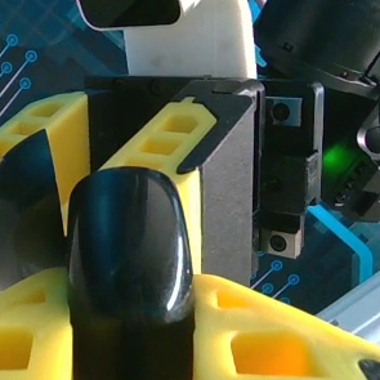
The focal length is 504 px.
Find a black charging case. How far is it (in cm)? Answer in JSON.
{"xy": [130, 262], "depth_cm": 7.2}
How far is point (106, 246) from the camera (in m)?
0.07
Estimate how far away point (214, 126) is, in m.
0.13
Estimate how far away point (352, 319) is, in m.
0.44
